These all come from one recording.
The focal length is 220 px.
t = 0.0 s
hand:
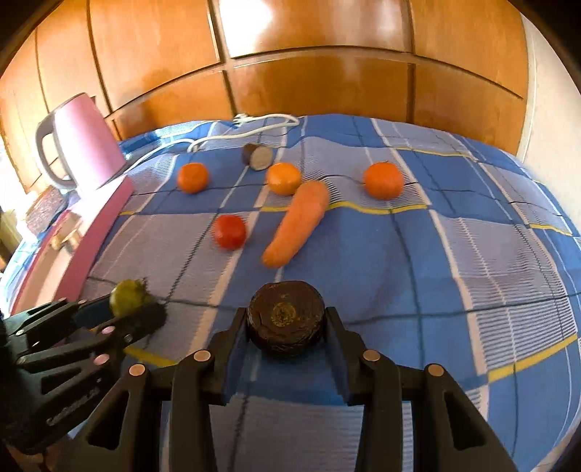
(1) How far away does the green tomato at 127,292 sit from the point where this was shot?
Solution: 118 millimeters
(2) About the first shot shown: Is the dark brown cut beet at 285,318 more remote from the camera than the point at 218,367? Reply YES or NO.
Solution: YES
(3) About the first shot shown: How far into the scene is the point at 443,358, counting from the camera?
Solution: 93 millimeters
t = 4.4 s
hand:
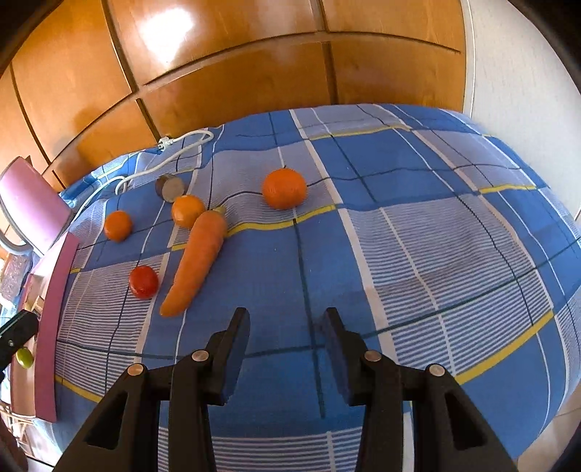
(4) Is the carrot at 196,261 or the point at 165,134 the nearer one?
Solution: the carrot at 196,261
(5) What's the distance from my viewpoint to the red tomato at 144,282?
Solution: 158 millimeters
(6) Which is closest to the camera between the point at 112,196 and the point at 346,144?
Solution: the point at 346,144
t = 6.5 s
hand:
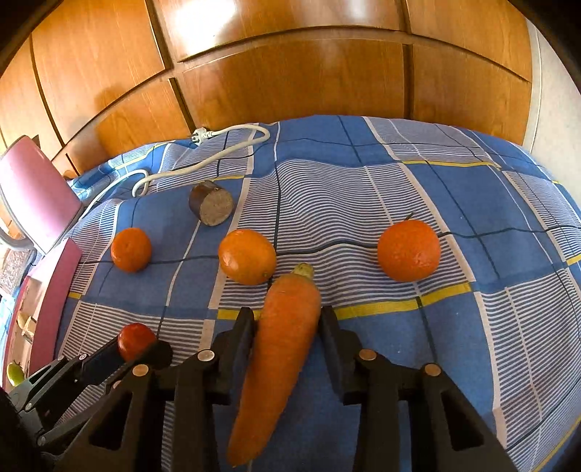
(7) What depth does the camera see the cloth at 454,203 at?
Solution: 155 millimeters
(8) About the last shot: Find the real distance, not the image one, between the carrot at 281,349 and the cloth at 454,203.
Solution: 186 millimeters
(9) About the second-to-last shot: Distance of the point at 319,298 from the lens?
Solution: 139 millimeters
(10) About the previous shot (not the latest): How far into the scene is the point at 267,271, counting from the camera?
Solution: 163 millimeters
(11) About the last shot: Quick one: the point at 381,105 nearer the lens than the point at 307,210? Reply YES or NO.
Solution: NO
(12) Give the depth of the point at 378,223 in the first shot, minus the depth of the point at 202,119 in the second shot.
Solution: -204 millimeters
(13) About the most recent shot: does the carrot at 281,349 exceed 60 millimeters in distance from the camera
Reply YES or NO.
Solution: YES
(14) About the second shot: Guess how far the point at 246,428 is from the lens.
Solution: 95 millimeters
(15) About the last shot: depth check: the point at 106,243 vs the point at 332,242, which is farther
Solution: the point at 106,243
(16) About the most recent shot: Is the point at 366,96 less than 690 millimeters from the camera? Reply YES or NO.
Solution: YES
